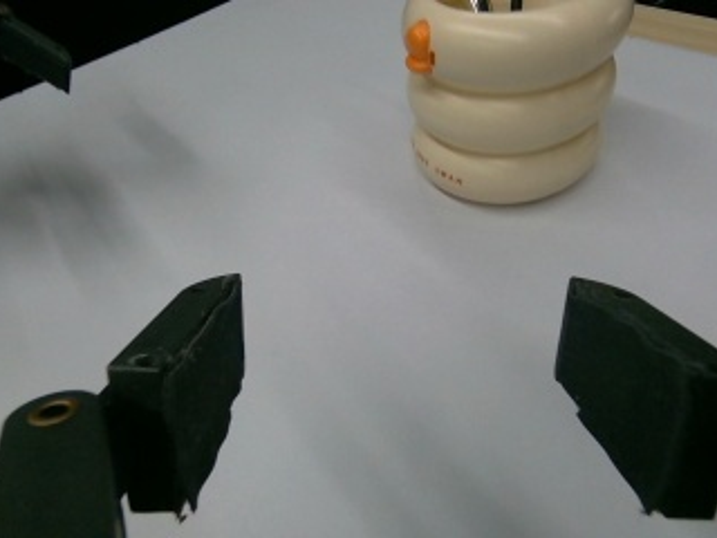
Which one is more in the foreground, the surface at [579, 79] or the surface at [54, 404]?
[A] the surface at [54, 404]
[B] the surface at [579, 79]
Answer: [A] the surface at [54, 404]
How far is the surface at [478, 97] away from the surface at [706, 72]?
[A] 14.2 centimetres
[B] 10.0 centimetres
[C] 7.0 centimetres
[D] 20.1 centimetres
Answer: [D] 20.1 centimetres
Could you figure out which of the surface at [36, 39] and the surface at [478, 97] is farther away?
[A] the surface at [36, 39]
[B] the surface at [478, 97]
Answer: [A] the surface at [36, 39]
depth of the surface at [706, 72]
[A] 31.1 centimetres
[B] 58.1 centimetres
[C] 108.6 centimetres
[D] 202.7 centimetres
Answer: [A] 31.1 centimetres
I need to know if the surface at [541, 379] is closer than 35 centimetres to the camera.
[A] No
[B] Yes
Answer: [B] Yes
